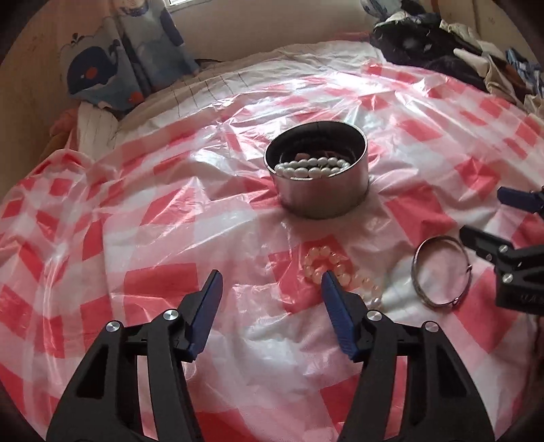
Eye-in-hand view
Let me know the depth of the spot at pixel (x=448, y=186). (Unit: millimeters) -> 153 mm.
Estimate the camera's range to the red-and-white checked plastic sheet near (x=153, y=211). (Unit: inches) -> 7.7 in.
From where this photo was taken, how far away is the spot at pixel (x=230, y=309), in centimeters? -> 12.9 cm.
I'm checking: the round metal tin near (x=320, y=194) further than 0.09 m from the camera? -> Yes.
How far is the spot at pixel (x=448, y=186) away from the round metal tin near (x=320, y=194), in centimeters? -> 14.2 cm.
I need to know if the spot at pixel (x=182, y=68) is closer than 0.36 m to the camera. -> No.
